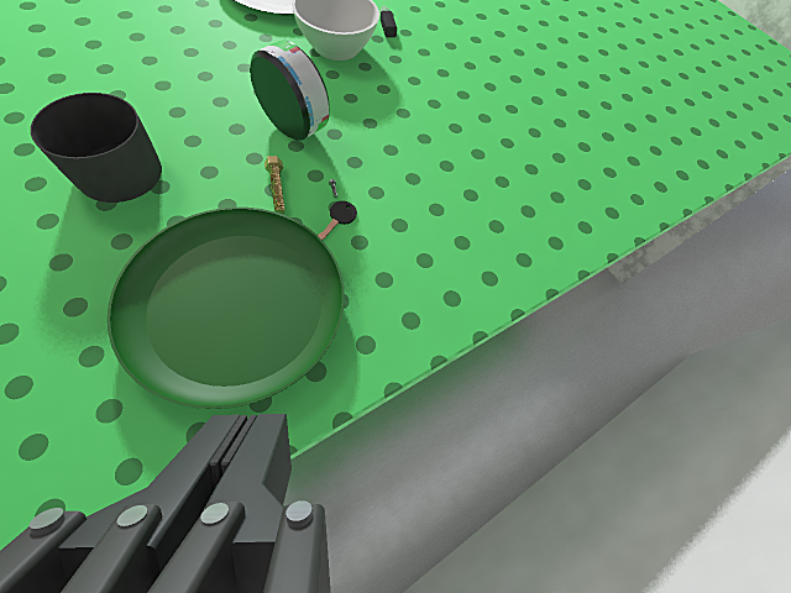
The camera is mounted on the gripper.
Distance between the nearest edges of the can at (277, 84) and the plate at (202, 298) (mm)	98
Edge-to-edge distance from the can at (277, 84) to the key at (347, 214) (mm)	76
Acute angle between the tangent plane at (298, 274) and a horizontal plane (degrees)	0
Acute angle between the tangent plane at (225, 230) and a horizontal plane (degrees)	28
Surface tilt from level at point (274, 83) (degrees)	90
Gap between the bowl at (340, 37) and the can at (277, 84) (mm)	80
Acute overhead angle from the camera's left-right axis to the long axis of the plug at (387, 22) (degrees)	78
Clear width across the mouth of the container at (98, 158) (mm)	75
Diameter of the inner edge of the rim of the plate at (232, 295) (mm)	172
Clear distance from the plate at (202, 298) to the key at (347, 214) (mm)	14
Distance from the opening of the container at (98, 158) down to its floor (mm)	53
